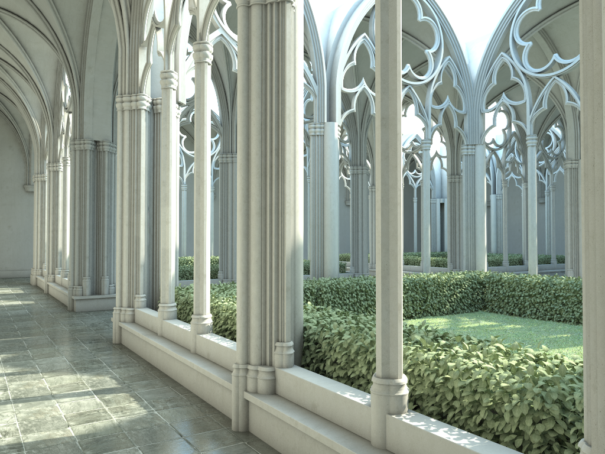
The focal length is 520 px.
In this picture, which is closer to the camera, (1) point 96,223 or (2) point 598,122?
(2) point 598,122

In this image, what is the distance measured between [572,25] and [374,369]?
45.1ft

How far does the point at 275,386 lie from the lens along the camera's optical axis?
457 cm

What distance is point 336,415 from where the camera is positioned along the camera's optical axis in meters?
3.81

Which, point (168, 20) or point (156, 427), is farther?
point (168, 20)

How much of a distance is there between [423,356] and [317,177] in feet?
23.9

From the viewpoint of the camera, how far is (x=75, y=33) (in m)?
12.1

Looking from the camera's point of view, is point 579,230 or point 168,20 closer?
point 168,20

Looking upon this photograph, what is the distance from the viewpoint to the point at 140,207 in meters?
8.50

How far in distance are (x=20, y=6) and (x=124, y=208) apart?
25.1 ft

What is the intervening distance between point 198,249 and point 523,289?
7546 millimetres

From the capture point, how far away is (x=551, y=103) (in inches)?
829

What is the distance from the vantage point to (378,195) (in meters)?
3.46

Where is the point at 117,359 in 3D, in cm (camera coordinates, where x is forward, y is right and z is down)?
(743, -262, 187)

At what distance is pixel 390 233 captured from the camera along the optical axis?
11.3ft

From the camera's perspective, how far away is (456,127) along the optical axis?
42.5 feet

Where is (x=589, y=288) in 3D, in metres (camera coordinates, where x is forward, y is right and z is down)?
(2.27, 1.25, 0.27)

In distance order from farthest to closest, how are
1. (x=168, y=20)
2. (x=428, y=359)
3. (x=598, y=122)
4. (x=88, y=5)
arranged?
(x=88, y=5) > (x=168, y=20) > (x=428, y=359) > (x=598, y=122)

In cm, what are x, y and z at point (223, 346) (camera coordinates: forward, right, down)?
(552, -84, 126)

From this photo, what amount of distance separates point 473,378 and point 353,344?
1.31m

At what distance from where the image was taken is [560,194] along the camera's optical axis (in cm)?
2948

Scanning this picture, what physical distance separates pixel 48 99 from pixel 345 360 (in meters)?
15.2

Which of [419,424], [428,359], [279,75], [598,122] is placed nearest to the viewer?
[598,122]
